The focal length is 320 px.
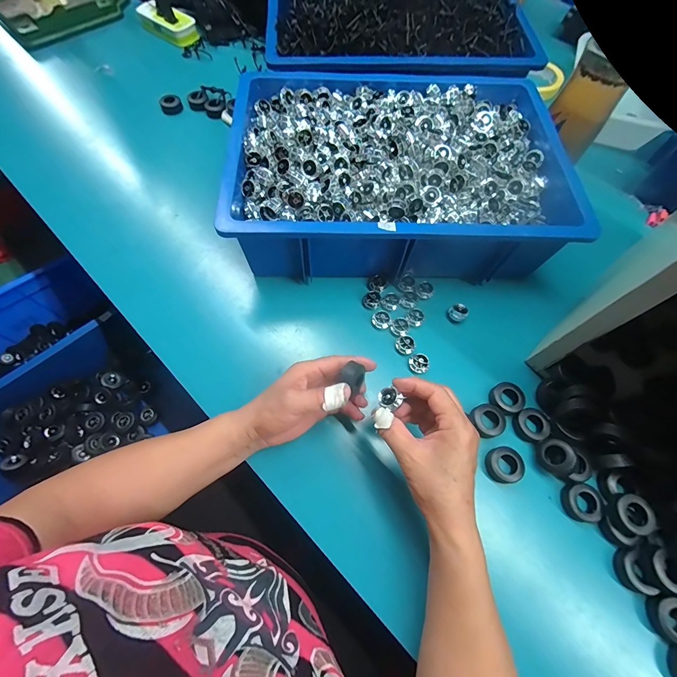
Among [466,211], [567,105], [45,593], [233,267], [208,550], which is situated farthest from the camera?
[567,105]

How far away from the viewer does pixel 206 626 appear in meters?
0.225

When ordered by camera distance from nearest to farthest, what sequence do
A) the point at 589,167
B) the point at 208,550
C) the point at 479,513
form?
1. the point at 208,550
2. the point at 479,513
3. the point at 589,167

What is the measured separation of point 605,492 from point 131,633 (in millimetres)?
454

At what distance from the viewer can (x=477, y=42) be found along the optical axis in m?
0.584

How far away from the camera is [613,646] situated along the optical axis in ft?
1.028

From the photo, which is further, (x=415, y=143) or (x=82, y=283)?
(x=82, y=283)

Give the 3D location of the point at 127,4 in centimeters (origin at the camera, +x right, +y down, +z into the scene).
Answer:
(-51.6, -81.8, 79.4)

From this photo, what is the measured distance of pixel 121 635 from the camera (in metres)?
0.186

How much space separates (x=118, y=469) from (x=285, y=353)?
0.209m

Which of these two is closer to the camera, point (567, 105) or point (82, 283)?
point (567, 105)

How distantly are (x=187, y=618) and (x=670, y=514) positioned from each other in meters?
0.468

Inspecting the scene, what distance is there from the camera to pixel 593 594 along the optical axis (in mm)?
328

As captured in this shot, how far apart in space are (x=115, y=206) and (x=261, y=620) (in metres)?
0.595

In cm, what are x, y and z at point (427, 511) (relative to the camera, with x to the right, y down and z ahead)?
(7.5, 14.6, 27.3)

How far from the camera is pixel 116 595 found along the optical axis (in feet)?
0.661

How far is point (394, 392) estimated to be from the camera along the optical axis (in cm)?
32.1

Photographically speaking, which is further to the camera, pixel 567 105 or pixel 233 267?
pixel 567 105

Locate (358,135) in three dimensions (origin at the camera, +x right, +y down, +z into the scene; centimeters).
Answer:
(2.7, -27.8, 44.4)

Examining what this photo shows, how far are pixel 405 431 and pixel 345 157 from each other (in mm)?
349

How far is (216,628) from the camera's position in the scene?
231mm

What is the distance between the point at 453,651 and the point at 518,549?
140 millimetres

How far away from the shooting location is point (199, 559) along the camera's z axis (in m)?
0.272
